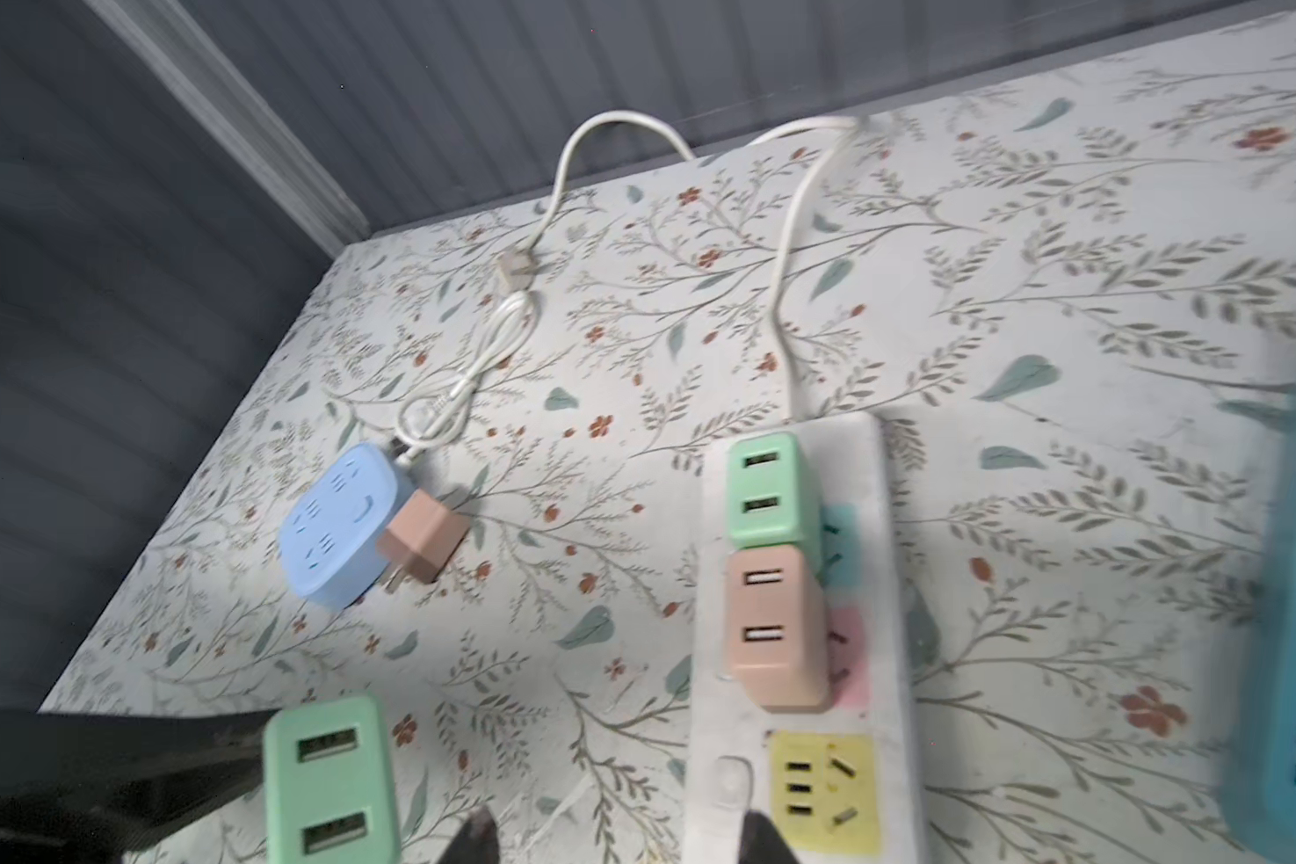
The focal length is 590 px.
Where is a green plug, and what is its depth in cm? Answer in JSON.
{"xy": [773, 511], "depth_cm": 19.8}
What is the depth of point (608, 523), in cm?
33.2
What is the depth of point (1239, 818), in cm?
16.2
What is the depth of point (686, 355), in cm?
36.6
